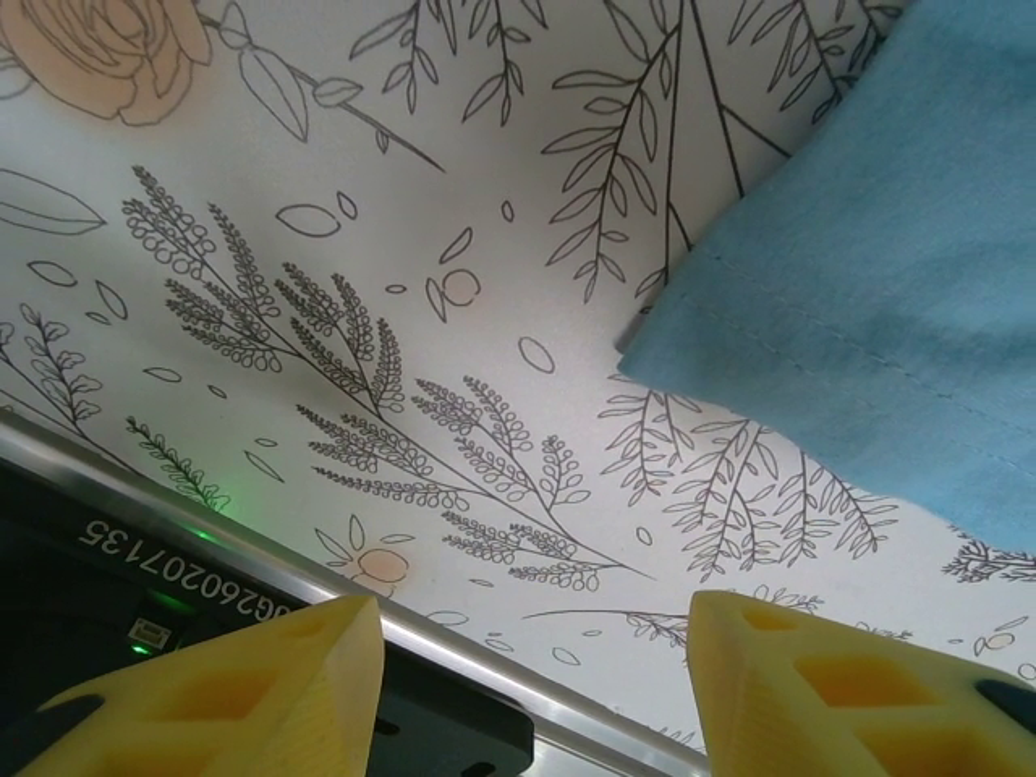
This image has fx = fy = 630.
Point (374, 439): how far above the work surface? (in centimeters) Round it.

0

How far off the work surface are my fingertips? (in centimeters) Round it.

3

